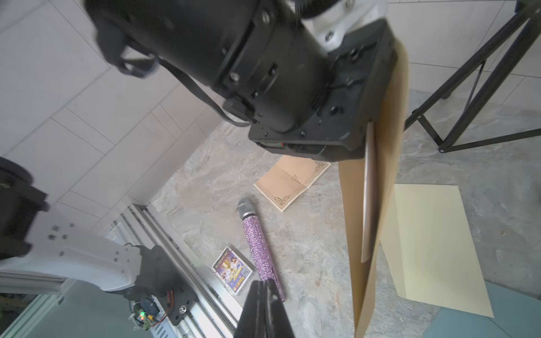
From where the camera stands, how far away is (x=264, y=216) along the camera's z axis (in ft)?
1.63

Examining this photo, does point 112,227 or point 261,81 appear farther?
point 112,227

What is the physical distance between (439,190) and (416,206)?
0.200ft

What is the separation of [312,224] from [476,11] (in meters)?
0.52

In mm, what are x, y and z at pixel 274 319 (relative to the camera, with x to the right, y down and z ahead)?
(4, 46, 67)

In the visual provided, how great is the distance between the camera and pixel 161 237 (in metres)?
0.56

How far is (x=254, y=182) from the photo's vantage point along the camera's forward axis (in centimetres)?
55.8

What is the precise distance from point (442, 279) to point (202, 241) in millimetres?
515

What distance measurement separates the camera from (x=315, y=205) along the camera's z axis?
47.2 centimetres

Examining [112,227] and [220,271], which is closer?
[220,271]

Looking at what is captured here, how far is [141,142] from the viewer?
0.61m

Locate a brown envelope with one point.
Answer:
[353, 228]

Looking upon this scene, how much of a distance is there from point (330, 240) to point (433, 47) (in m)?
0.50

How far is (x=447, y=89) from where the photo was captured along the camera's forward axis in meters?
0.30

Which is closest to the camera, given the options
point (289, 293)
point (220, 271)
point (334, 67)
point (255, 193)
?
point (334, 67)

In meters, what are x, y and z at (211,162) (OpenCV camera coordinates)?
(-0.174, -0.054, 0.650)

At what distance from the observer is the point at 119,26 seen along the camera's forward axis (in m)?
0.08

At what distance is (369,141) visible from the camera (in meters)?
0.12
